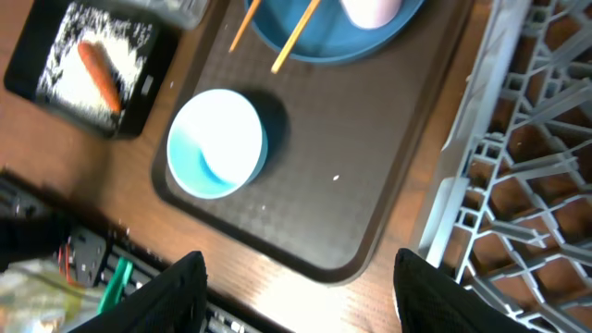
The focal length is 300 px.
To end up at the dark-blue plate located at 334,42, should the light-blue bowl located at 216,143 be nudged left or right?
Right
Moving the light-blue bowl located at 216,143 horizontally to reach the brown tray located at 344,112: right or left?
Right
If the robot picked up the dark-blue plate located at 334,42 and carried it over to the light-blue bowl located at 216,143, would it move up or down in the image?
Down
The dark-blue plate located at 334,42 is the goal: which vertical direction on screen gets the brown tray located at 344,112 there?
Up
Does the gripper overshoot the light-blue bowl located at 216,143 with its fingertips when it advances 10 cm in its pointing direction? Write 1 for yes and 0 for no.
0
